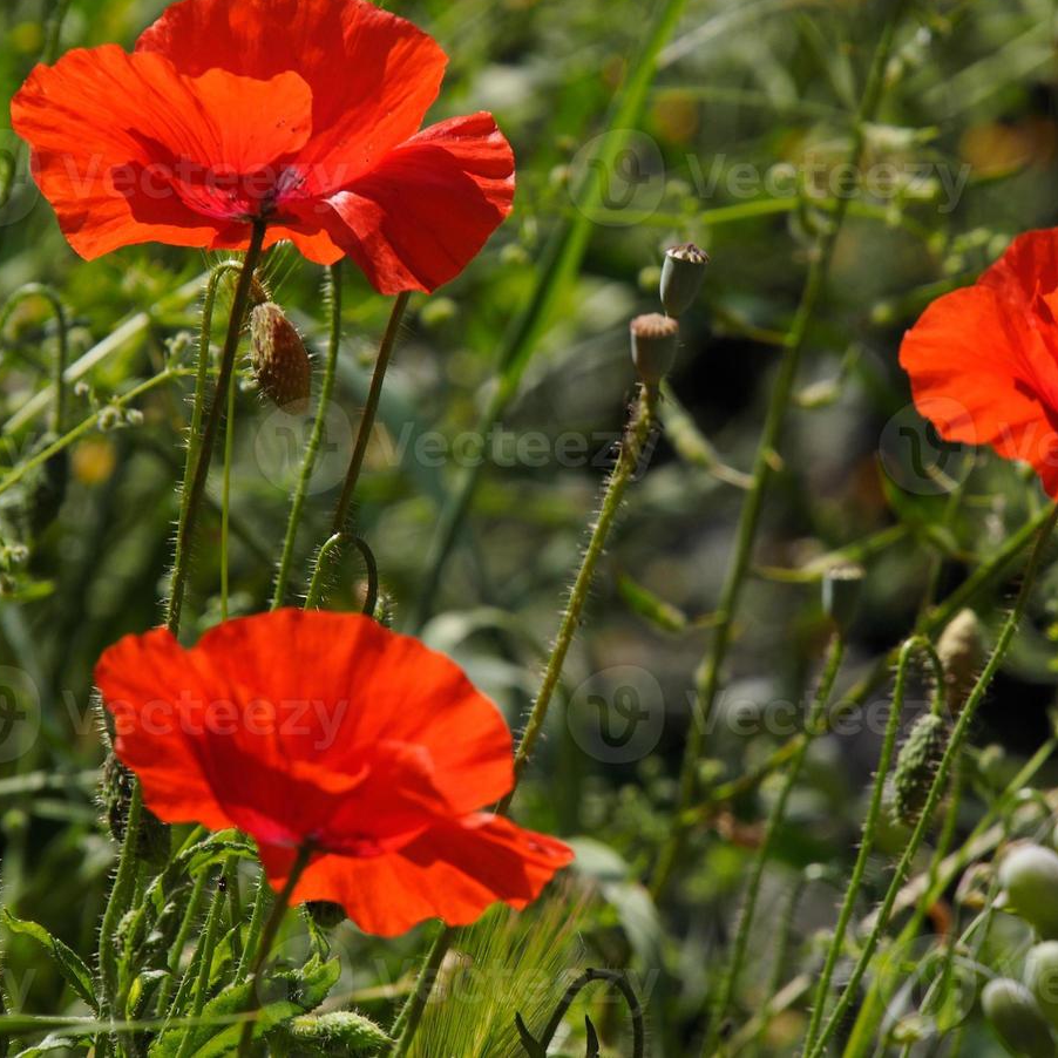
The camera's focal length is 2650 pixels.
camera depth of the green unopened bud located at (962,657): 17.4 inches.
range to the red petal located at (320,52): 14.8 inches.
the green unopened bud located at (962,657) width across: 0.3 inches.
